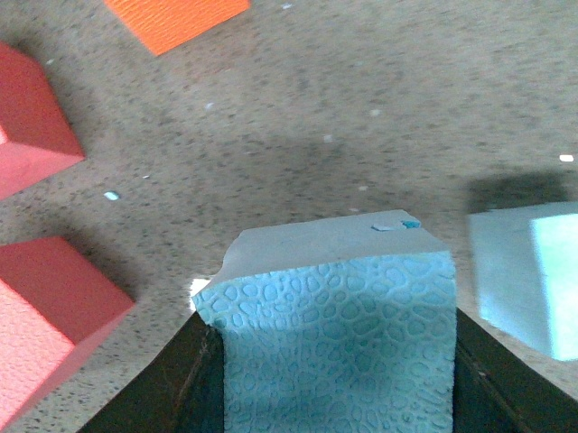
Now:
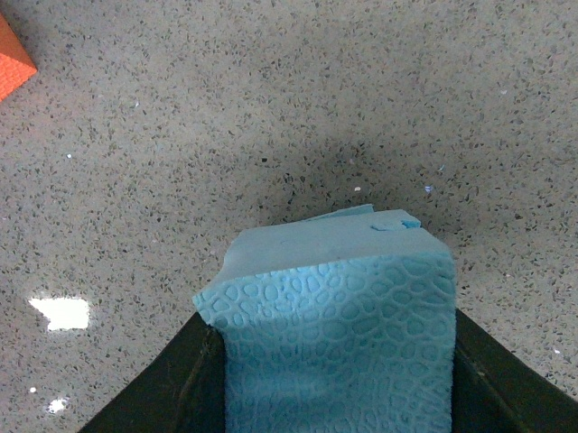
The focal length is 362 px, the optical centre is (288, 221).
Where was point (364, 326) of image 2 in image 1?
moved
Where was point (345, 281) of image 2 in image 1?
moved
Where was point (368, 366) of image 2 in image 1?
moved
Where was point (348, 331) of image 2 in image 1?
moved
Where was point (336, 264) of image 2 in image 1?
moved
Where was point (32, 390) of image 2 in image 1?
hidden
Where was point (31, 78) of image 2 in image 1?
[241, 13]
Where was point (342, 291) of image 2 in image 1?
moved
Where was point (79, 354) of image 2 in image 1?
hidden
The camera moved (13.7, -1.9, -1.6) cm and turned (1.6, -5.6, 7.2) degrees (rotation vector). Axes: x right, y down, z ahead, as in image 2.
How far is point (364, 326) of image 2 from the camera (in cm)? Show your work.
In image 1: it moved, so can't triangulate
Depth by eye: about 7.5 cm
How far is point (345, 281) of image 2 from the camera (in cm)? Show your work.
In image 1: it moved, so can't triangulate
Depth by eye: about 7.5 cm
